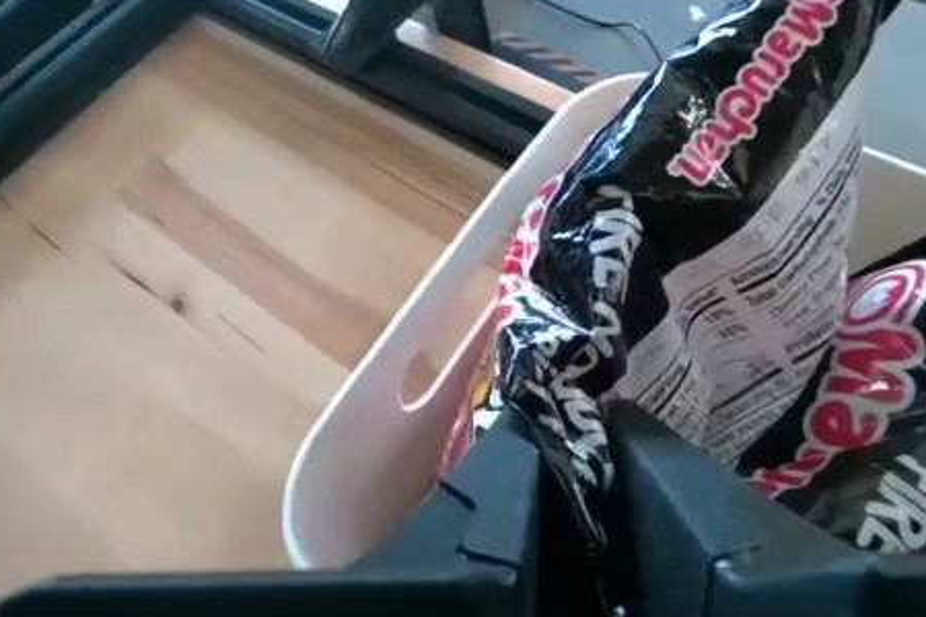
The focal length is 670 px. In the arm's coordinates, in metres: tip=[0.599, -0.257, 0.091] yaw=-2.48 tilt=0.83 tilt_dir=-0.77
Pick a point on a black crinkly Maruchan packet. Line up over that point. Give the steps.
Black crinkly Maruchan packet: at (708, 297)
Where the gripper would land: (578, 429)
Error right in the image: about 0.022 m
Error up in the image: about 0.017 m
Image right, in the arm's axes = (cos(yaw), sin(yaw)) = (cos(-2.48), sin(-2.48)) = (-0.789, -0.614)
Image up, in the arm's axes = (-sin(yaw), cos(yaw)) = (0.614, -0.789)
Move = error right * image right + error up * image up = 0.022 * (-0.789, -0.614) + 0.017 * (0.614, -0.789) = (-0.007, -0.027) m
New position = tip + move = (0.599, -0.257) + (-0.007, -0.027) = (0.592, -0.284) m
Distance to move = sqrt((-0.007)^2 + (-0.027)^2) = 0.028 m
Already lined up (within 0.02 m)? 0.028 >= 0.02, so no
